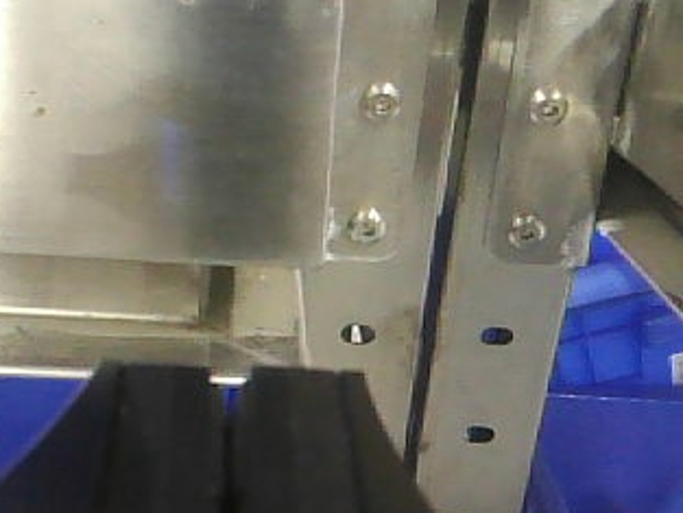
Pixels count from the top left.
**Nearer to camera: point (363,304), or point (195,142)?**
Point (195,142)

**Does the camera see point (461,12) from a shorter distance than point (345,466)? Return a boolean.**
False

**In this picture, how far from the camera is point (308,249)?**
10 in

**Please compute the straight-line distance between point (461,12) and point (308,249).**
6 in

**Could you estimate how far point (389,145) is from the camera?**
14 in

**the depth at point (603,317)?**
37 in

